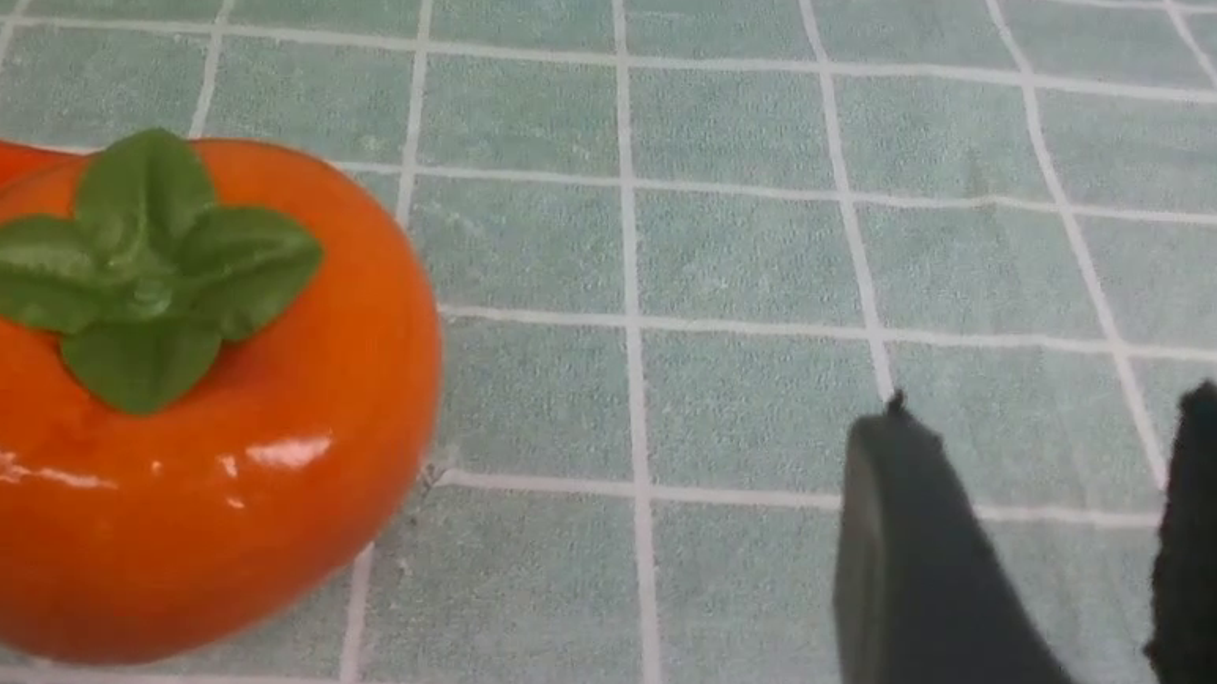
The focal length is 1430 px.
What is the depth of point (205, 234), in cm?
21.5
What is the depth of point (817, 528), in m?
0.253
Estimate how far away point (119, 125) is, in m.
0.319
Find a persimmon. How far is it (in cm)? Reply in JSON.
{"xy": [141, 383], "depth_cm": 19.5}
